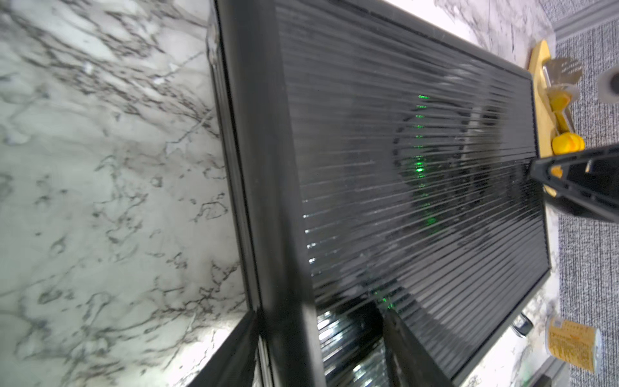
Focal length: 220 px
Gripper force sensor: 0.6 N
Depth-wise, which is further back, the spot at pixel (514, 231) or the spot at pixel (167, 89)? The spot at pixel (514, 231)
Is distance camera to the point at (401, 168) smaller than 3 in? No
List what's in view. Ribbed black panel, marbled surface, black gripper parts, yellow items
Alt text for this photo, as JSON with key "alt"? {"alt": "A dark, glossy ribbed panel on a marbled surface, seen close up from a gripper camera"}
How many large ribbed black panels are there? There is one large ribbed black panel.
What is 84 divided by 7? 84 divided by 7 is 12.
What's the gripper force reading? 0.6 N
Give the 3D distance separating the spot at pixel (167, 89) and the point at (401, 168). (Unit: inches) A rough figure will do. 5 in
